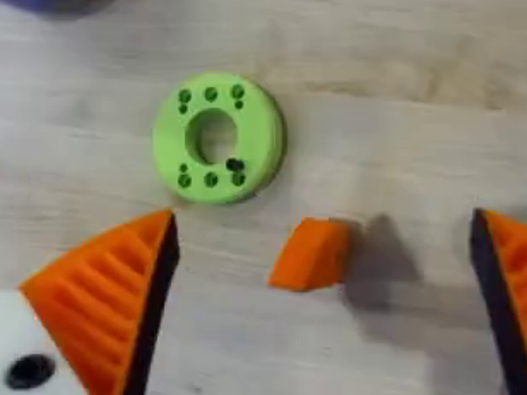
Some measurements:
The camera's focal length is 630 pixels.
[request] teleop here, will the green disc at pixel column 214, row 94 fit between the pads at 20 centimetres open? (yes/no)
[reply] yes
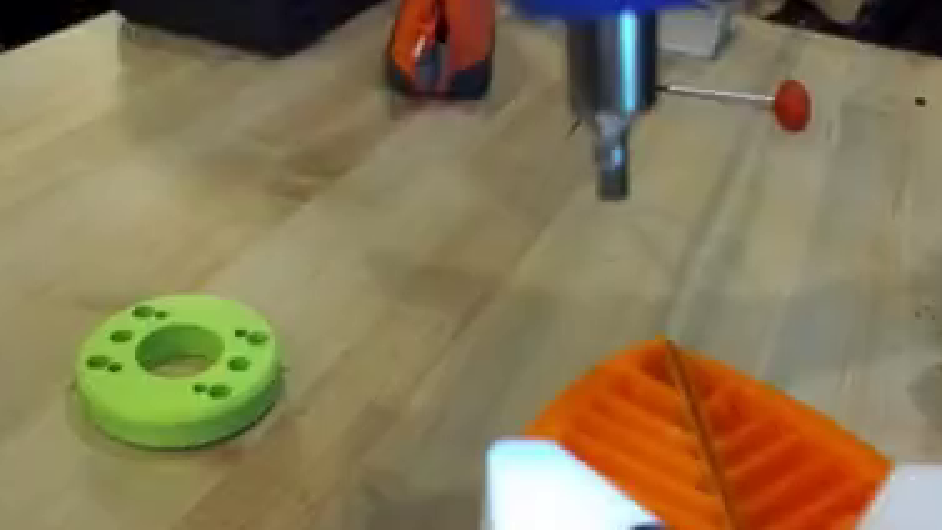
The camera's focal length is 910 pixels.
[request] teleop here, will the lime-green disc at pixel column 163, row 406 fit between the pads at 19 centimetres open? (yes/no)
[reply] yes
